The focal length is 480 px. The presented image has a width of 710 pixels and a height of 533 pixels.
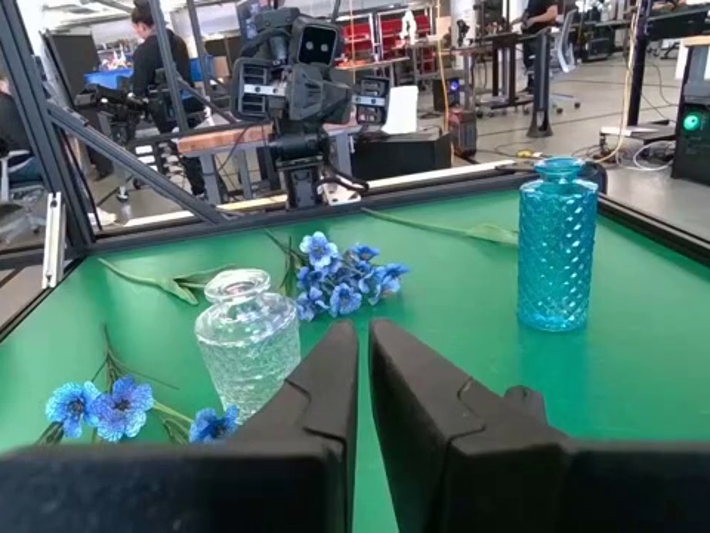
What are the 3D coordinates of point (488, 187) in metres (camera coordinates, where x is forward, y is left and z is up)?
(0.807, -0.215, 0.129)

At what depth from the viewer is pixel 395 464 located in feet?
0.28

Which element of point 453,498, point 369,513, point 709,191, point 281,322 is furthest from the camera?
point 709,191

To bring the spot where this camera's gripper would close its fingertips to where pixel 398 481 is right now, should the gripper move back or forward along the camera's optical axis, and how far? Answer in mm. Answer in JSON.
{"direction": "back", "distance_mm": 23}

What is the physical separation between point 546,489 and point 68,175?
0.84 meters

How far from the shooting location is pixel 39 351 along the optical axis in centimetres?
47.7

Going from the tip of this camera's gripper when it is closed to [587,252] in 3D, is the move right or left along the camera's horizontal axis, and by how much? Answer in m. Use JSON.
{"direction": "right", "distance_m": 0.174}

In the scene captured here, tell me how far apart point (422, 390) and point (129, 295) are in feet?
1.96

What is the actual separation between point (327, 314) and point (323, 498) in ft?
1.49

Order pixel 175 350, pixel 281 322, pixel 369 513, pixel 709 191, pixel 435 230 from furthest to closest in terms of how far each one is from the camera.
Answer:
pixel 709 191 > pixel 435 230 > pixel 175 350 > pixel 281 322 > pixel 369 513

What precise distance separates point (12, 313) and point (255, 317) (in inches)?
18.23

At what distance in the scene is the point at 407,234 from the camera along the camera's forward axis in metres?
0.66

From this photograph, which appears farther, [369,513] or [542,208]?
[542,208]

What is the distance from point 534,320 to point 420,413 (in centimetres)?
37.3

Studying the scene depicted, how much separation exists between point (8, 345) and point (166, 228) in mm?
352

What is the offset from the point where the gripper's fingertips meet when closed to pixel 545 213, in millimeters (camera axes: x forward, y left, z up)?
(257, -139, 57)

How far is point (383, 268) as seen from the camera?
0.49 metres

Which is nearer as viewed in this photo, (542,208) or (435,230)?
(542,208)

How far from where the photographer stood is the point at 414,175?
35.85 inches

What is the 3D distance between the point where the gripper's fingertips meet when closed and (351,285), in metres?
0.38

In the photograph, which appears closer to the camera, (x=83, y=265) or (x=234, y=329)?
(x=234, y=329)

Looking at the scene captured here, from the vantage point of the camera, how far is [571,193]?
36.2 cm

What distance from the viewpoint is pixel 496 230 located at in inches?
24.68

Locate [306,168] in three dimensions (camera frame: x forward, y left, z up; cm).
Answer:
(72.7, 7.5, 14.9)

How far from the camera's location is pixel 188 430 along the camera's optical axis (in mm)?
341

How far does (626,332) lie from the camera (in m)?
0.40

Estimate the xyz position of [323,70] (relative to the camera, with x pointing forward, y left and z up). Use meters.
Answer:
(0.526, 0.036, 0.216)
